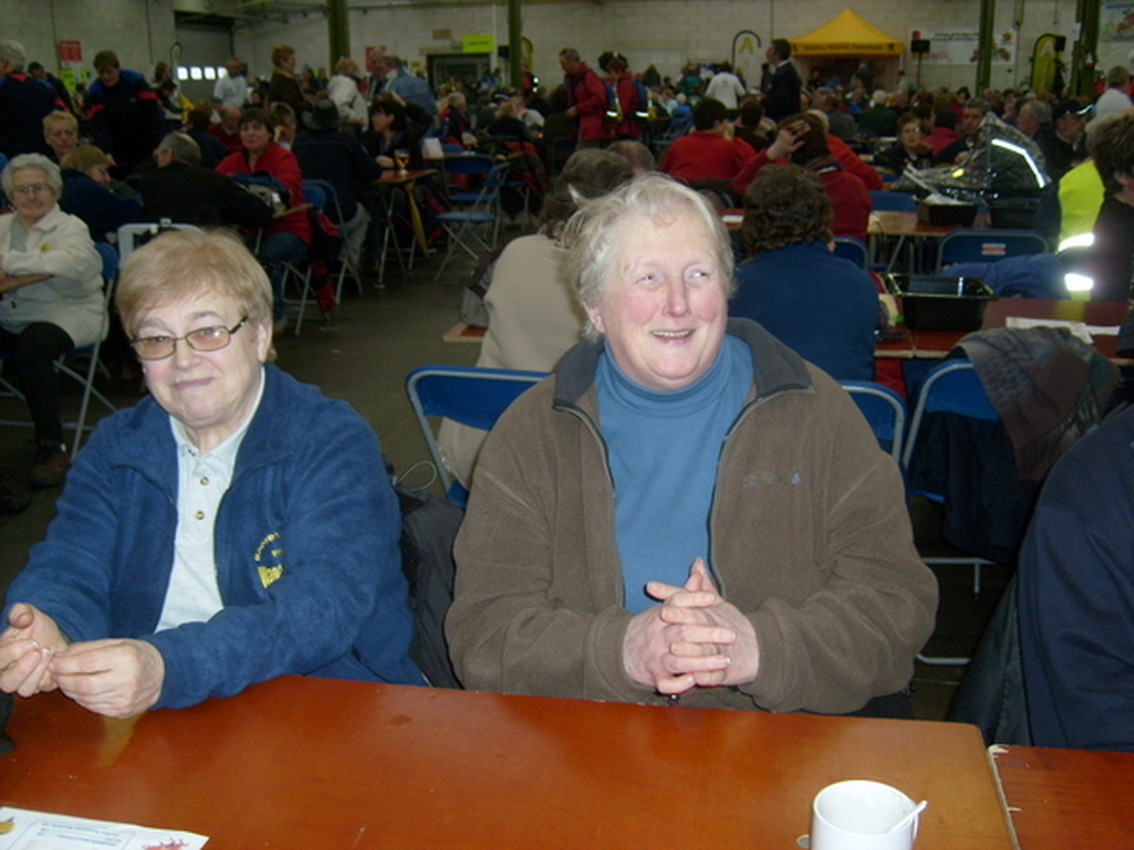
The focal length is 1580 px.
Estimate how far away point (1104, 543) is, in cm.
187.6
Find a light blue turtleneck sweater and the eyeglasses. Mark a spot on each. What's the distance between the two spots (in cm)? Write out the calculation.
Light blue turtleneck sweater: pixel (668, 465), depth ≈ 212.7 cm
Eyeglasses: pixel (191, 340), depth ≈ 212.8 cm
Offset in the image plane ≈ 66.4 cm
Depth offset = 212.8 − 212.7 = 0.1 cm
Total distance = √(offset in the image plane² + depth offset²) = √(66.4² + 0.1²) = 66.4 cm
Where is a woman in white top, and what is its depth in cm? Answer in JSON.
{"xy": [535, 295], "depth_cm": 314.1}
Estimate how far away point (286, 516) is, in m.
2.08
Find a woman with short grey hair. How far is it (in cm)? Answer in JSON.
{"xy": [685, 501], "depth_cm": 211.3}
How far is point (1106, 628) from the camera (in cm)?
188.8
